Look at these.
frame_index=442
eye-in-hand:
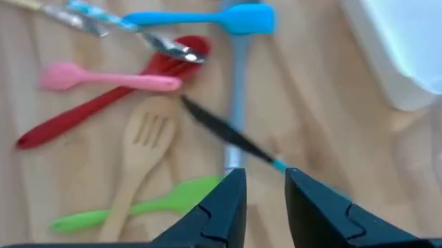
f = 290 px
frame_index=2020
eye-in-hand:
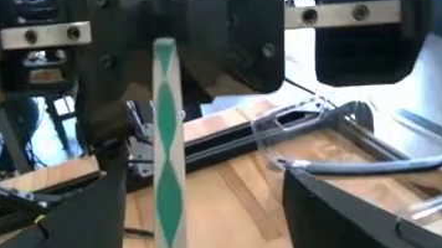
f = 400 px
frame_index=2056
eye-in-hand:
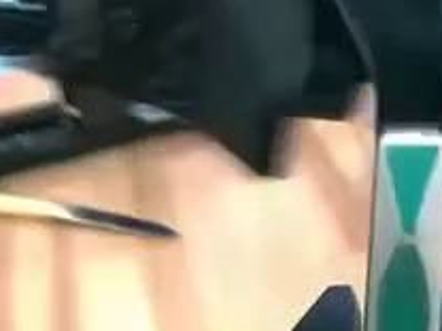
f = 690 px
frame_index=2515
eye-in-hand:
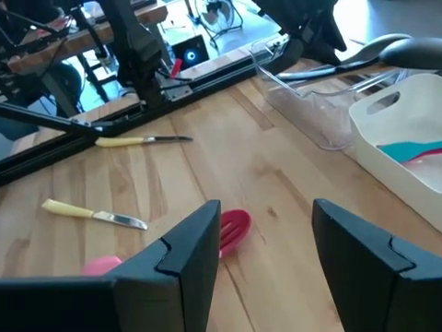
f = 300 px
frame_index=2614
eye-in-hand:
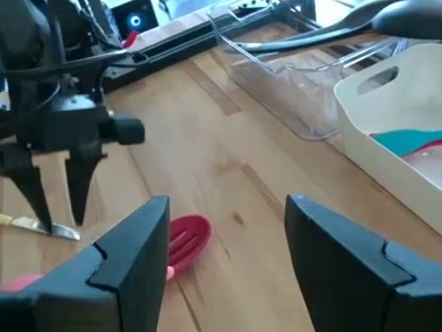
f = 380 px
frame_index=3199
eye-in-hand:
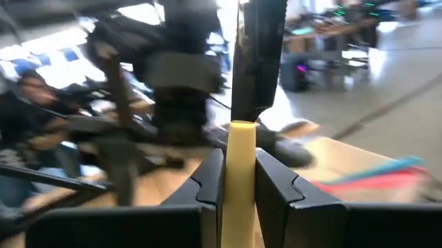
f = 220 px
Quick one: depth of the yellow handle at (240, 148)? 9.0 cm.
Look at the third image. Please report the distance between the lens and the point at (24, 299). 52.6 cm.
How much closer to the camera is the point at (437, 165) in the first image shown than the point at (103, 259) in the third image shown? 24.3 cm.
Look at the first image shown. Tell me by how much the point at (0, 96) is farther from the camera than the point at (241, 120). 7.0 cm.
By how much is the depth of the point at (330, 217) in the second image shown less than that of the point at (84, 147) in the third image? 56.5 cm.
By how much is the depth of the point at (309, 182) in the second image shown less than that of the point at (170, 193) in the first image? 24.1 cm.
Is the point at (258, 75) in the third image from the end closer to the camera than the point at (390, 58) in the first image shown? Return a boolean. False
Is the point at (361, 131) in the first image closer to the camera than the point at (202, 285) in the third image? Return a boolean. True
